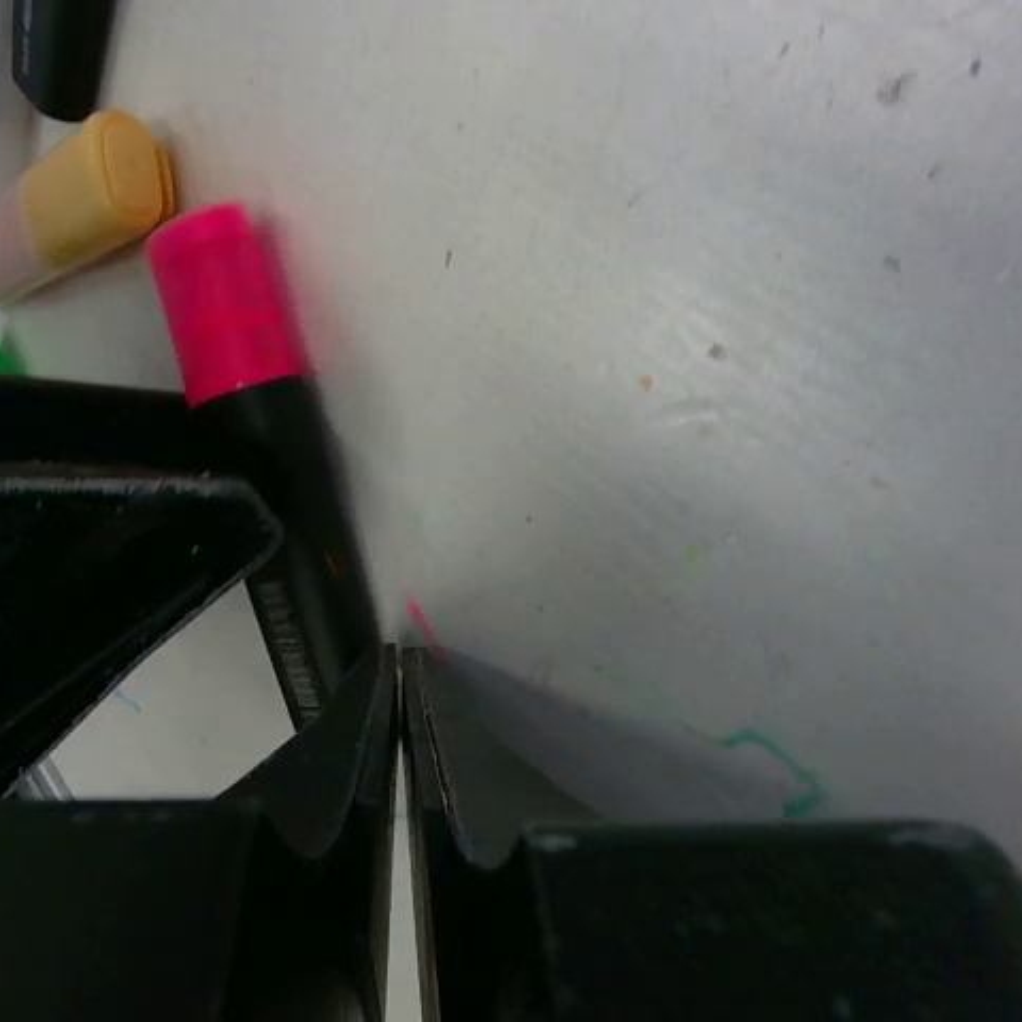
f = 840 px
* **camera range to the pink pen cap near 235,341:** 0.143 m
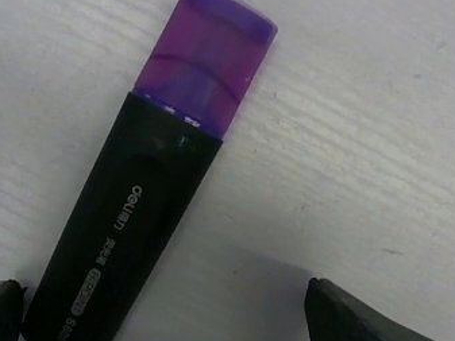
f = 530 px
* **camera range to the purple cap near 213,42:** 0.131 m
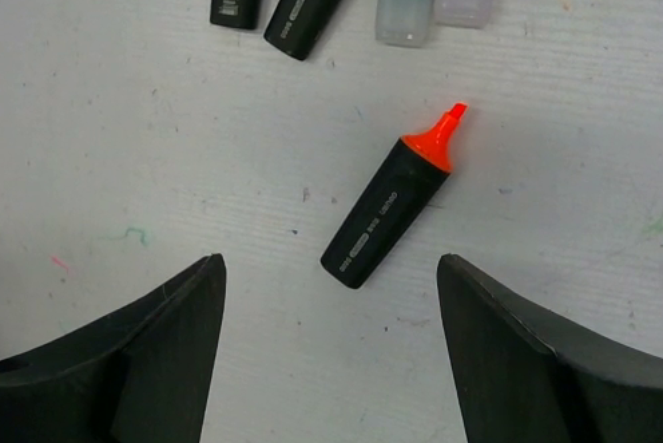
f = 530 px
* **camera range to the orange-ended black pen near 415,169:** 0.228 m
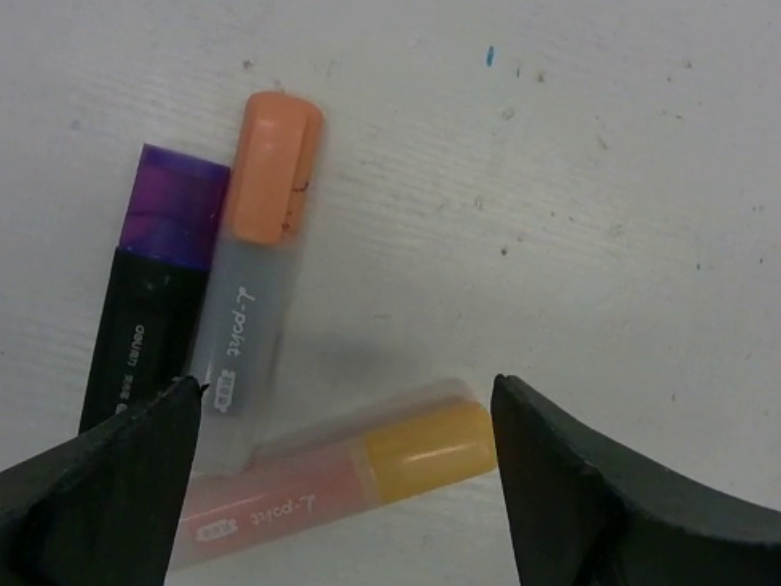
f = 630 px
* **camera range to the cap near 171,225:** 0.183 m
